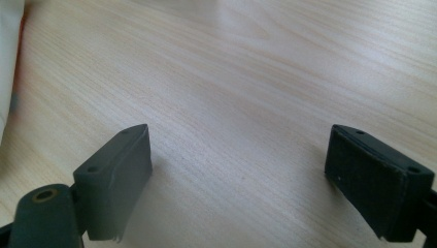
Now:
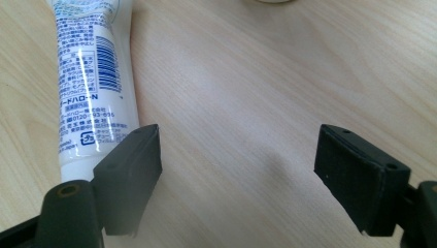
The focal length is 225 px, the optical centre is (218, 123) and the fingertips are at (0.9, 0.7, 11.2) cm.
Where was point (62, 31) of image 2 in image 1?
out of view
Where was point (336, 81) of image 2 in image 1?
[241, 33]
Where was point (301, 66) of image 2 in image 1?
[205, 26]
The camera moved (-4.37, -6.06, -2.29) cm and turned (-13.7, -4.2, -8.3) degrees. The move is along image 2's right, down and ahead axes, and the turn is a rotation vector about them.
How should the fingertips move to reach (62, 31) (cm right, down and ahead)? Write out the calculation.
Match in image 1: out of view, so can't triangulate
Depth: about 11.8 cm
Right of the camera = (x - centre x) * depth / focal length = (62 - 218) * 11.8 / 225 = -8.2 cm
Down from the camera = (y - centre y) * depth / focal length = (31 - 123) * 11.8 / 225 = -4.8 cm
Offset = (right, down, depth) - fingertips = (-8.2, -4.8, 11.8) - (0.9, 0.7, 11.2) = (-9.1, -5.5, 0.6) cm
Between the fingers? no
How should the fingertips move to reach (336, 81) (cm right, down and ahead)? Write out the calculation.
Match in image 1: (241, 33)
Lens distortion: small
Without the rotation = (241, 33) rotated by (13.7, 4.2, 8.3) degrees = (281, -33)
Shift in y = -33 - 81 = -114 px
Pixels from centre = -33 - 123 = -156 px
Depth = (focal length * move down - pixels from centre * move ahead) / shift = (225 * (-6.06) - (-156) * (-2.29)) / (-114) = (-1363.5 - 357.24) / (-114) = -1720.74 / (-114) = 15.1 cm
Right of the camera = (x - centre x) * depth / focal length = (336 - 218) * 15.1 / 225 = 7.9 cm
Down from the camera = (y - centre y) * depth / focal length = (81 - 123) * 15.1 / 225 = -2.8 cm
Offset = (right, down, depth) - fingertips = (7.9, -2.8, 15.1) - (0.9, 0.7, 11.2) = (7.0, -3.5, 3.9) cm
Between the fingers? no
